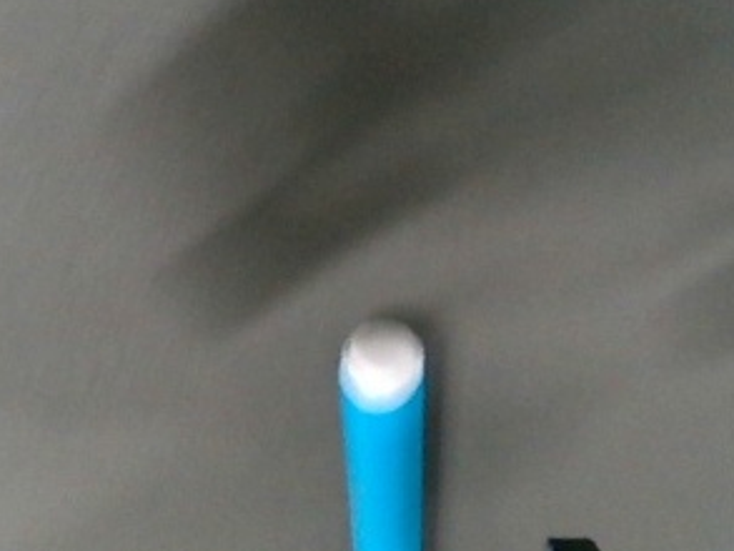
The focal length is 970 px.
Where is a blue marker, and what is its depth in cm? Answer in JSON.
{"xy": [384, 354], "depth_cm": 16.8}
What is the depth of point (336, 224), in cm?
15.6
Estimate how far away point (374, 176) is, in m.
0.149
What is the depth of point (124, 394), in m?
0.187
